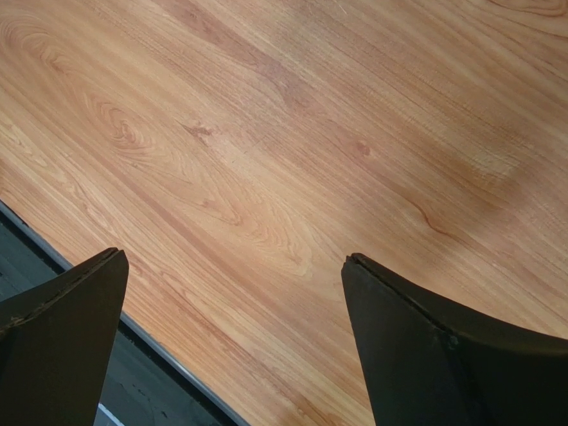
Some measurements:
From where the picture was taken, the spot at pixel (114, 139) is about 31.2 cm away.
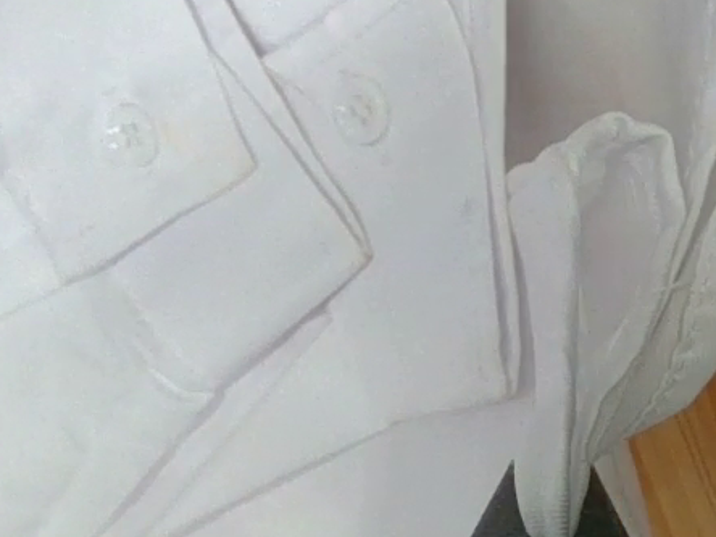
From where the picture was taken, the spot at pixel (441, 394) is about 21.7 cm away.
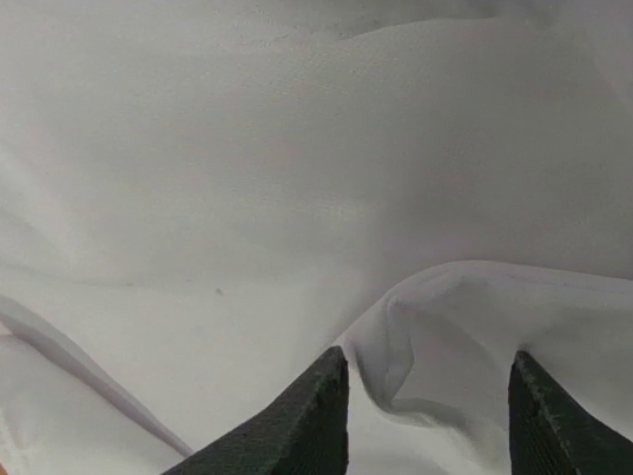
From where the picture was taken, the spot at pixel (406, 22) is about 12.7 cm away.
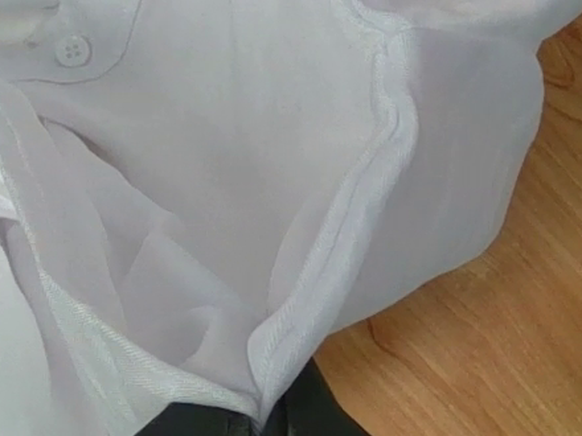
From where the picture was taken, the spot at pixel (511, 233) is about 31.7 cm away.
